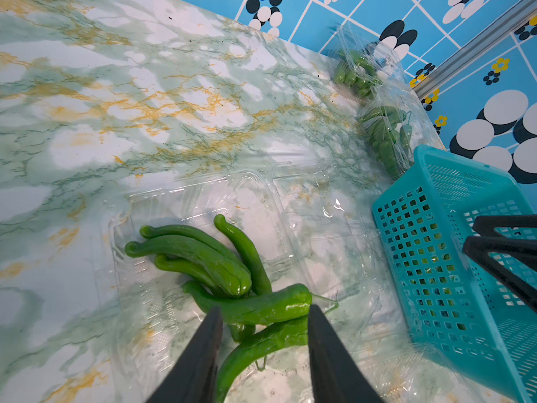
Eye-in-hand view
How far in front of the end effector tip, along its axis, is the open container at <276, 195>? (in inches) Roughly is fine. 7 in
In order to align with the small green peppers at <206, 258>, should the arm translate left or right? left
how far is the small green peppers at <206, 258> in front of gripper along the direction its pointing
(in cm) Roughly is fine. 8 cm
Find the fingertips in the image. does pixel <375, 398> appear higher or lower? lower
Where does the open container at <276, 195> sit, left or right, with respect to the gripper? right
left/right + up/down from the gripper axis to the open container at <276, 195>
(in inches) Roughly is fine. 1 in to the right; 2 in down
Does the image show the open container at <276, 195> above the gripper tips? yes
